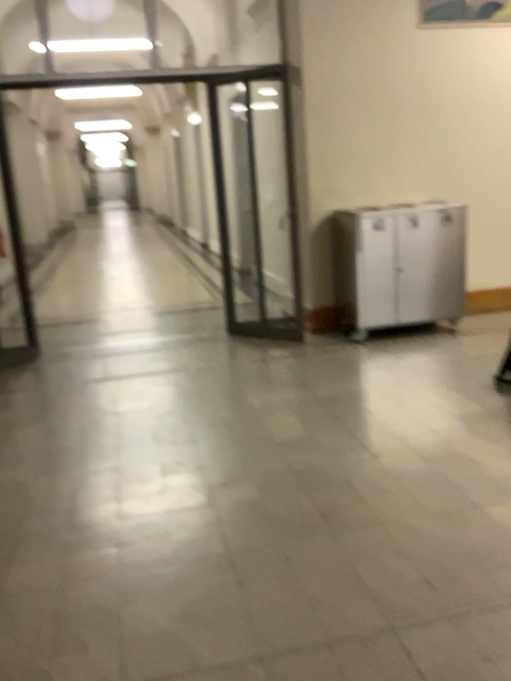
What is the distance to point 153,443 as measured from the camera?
376 centimetres

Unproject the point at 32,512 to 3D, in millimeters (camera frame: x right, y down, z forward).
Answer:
(-963, 746, 3049)

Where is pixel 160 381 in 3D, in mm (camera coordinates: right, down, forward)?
(-655, 286, 4860)

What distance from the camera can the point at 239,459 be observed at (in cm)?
346

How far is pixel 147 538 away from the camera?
2.74m

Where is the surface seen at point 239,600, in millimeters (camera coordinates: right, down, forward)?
(-54, 856, 2296)

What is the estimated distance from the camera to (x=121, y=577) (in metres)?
2.48

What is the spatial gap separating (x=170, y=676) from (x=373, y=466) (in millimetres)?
1537

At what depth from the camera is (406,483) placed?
9.98 ft

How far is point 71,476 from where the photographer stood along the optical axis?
11.2 feet

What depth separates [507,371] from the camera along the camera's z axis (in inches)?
167

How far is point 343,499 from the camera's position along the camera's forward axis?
9.66 feet

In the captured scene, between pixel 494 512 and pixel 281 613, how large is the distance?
1.01 meters

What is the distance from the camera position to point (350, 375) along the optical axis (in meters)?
4.66

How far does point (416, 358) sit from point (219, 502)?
90.9 inches

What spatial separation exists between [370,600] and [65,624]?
98cm
